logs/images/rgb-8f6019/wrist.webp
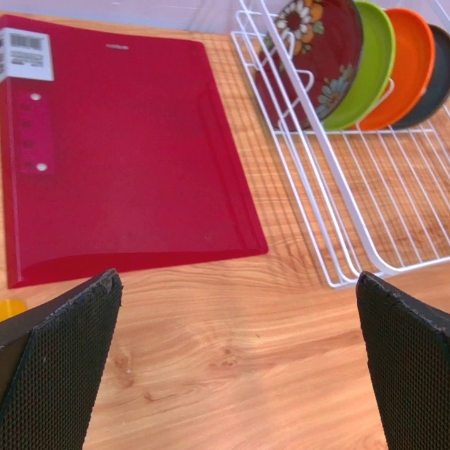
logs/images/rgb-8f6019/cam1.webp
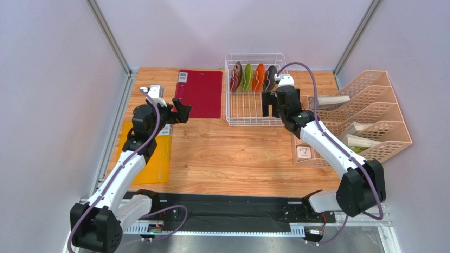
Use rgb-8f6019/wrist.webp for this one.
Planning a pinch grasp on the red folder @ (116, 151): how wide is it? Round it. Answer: Maybe 25 cm.
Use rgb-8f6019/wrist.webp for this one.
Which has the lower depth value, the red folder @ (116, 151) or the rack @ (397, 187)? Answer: Pretty sure it's the red folder.
